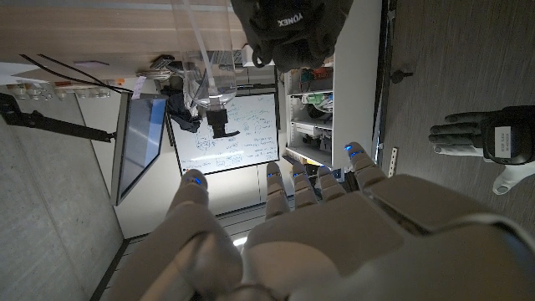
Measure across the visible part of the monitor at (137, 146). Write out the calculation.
True size ≈ 35.8 cm
Endpoints: (133, 186), (143, 95)
Apparent size = √((143 - 133)² + (186 - 95)²) = 92 px
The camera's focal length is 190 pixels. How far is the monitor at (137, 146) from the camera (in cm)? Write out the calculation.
Distance = focal length · true size / apparent size = 190 · 35.8 / 92 = 73.9 cm
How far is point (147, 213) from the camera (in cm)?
231.5
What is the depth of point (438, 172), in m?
1.313
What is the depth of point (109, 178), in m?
2.086
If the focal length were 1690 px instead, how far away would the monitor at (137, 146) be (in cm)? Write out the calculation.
Distance = focal length · true size / apparent size = 1690 · 35.8 / 92 = 657.6 cm
